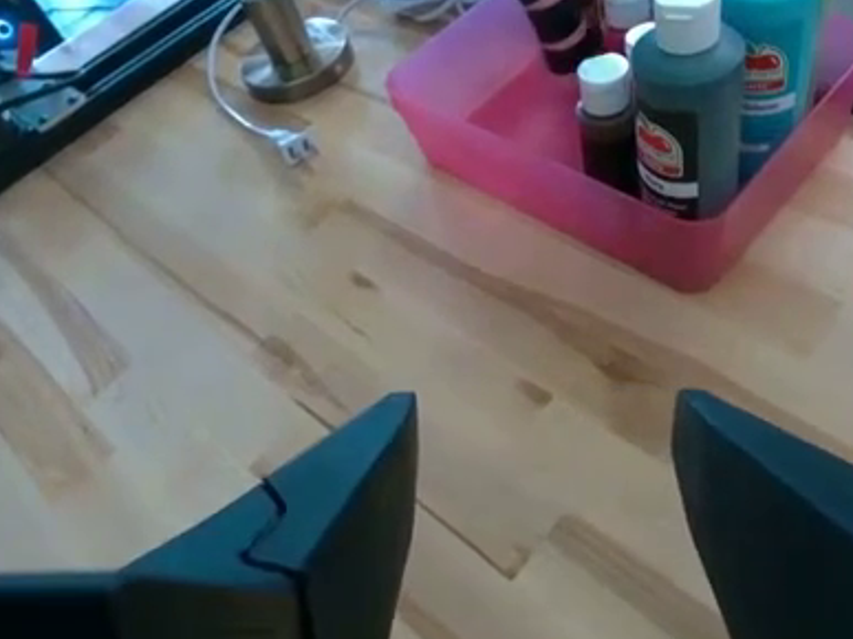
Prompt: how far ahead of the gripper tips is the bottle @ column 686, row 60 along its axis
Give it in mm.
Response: 226 millimeters

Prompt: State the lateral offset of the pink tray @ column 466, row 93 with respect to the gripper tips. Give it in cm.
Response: left by 3.2 centimeters

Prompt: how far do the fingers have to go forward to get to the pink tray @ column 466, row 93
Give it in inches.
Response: 17.6 inches

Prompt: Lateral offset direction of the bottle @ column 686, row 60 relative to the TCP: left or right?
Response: right

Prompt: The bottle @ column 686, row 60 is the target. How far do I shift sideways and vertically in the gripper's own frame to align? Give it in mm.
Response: right by 71 millimeters, up by 45 millimeters

